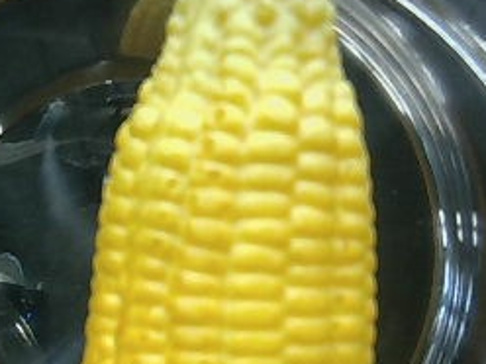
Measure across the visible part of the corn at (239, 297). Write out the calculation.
Real size: about 4.4 cm
Endpoints: (90, 289), (374, 306)
Size in pixels = sqrt((374 - 90)^2 + (306 - 289)^2) = 285 px
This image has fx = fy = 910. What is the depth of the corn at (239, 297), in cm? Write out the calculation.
Depth = focal length * real size / size in pixels = 910 * 4.4 / 285 = 14.0 cm
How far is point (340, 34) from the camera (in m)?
0.23
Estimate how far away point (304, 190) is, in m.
0.13
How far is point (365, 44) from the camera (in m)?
0.23
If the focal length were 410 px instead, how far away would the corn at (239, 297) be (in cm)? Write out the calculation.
Depth = focal length * real size / size in pixels = 410 * 4.4 / 285 = 6.3 cm
